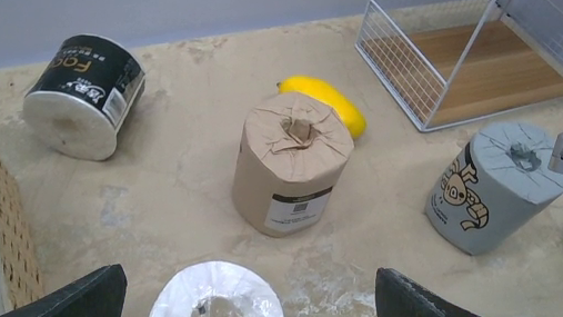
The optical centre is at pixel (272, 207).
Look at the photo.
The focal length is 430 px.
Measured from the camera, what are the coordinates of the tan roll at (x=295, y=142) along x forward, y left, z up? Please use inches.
(16.1, -0.9, 2.4)

